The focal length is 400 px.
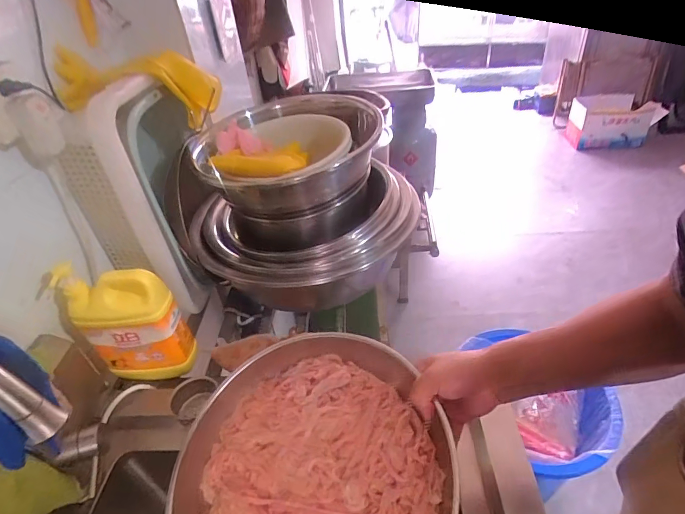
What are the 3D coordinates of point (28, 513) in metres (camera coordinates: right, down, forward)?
(-0.370, 0.303, 0.472)

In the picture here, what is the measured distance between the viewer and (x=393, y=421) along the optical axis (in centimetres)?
49.6

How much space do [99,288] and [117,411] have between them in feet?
0.704

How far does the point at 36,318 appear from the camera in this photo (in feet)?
2.009

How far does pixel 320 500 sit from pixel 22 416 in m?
0.319

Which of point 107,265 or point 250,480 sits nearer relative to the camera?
point 250,480

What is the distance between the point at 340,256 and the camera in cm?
69.7

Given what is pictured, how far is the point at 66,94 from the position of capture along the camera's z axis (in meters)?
0.689

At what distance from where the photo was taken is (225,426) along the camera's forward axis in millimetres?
552

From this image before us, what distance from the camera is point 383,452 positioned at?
0.471m

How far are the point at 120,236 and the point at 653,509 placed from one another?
2.516 feet

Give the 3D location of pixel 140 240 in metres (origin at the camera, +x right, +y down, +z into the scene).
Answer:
(-0.351, -0.029, 0.696)

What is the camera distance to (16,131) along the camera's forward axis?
0.558m

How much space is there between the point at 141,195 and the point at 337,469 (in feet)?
1.630

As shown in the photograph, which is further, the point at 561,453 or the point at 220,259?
the point at 561,453

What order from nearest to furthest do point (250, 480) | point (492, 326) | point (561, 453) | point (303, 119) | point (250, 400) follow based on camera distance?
point (250, 480) → point (250, 400) → point (303, 119) → point (561, 453) → point (492, 326)

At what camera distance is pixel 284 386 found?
0.563m

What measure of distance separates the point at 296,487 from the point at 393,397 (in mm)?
159

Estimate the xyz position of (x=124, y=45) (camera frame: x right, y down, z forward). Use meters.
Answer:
(-0.441, -0.428, 0.810)

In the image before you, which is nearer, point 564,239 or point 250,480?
point 250,480

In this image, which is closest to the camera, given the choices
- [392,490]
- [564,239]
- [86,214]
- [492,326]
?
[392,490]

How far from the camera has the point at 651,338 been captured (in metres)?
0.410

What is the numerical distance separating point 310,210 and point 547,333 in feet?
1.337
